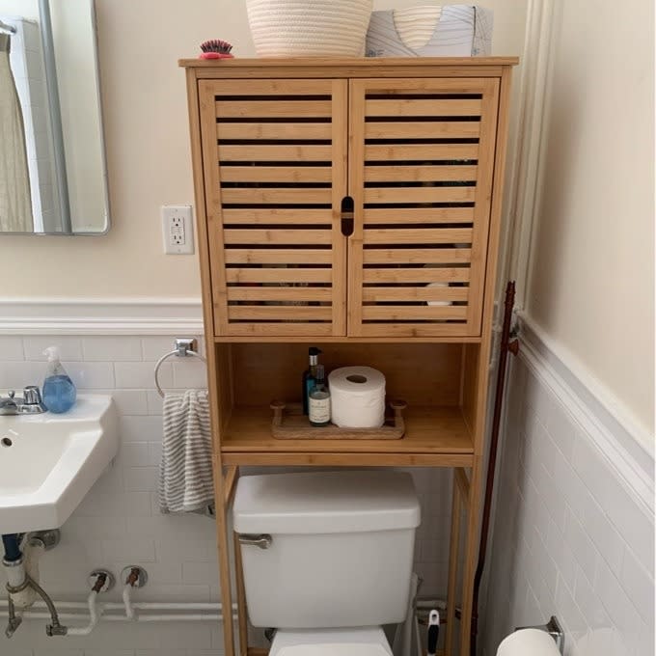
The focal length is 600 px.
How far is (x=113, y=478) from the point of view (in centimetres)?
166

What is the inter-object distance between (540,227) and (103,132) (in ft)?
3.37

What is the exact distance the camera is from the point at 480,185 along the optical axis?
1.14 metres

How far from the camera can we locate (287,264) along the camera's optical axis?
1215mm

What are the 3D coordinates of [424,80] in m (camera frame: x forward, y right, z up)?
(1.09, 0.18, 0.45)

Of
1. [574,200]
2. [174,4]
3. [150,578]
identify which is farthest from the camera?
[150,578]

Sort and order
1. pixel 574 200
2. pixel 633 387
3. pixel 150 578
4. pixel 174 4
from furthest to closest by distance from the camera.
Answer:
1. pixel 150 578
2. pixel 174 4
3. pixel 574 200
4. pixel 633 387

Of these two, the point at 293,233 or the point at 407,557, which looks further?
the point at 407,557

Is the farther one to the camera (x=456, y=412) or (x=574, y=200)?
(x=456, y=412)

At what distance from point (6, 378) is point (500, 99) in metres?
1.37

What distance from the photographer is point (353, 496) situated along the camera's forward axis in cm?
145

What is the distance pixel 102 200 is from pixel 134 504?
2.73 feet

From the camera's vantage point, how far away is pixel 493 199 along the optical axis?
3.76 feet

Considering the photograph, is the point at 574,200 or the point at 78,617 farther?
the point at 78,617

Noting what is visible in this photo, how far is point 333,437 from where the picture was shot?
4.41ft

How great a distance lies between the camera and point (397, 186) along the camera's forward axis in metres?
1.17

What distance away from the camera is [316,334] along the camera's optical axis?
48.8 inches

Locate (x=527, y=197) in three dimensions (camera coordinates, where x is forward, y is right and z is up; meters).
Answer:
(1.38, 0.46, 0.30)

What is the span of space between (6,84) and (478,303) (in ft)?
3.86

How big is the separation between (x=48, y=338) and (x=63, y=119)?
1.79 feet

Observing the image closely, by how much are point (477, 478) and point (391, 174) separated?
68cm

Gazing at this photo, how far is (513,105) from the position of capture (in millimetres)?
1400

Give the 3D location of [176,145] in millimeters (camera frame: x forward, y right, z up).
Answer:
(1431, -360, 434)
